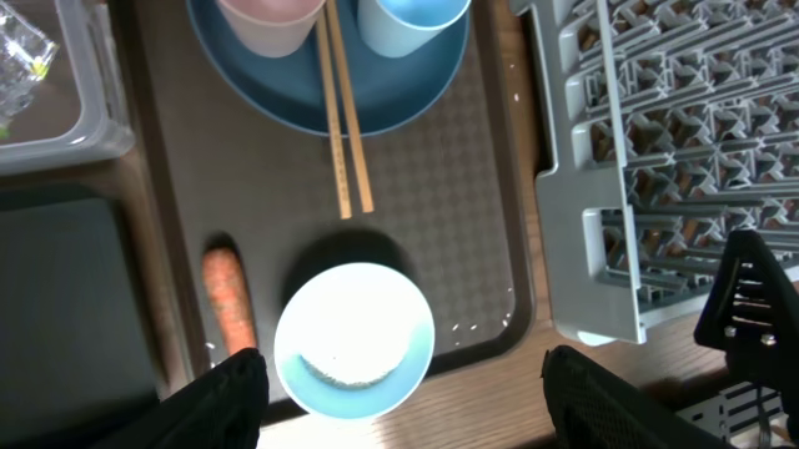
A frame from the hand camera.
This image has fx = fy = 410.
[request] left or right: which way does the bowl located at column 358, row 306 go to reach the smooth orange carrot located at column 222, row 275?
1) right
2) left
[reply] 2
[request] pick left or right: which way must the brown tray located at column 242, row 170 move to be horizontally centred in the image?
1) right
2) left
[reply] 1
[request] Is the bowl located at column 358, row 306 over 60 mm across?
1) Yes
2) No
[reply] 1
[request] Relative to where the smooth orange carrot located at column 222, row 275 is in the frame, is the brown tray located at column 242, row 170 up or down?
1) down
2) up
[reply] 2
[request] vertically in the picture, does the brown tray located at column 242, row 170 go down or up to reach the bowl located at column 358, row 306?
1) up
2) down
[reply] 2
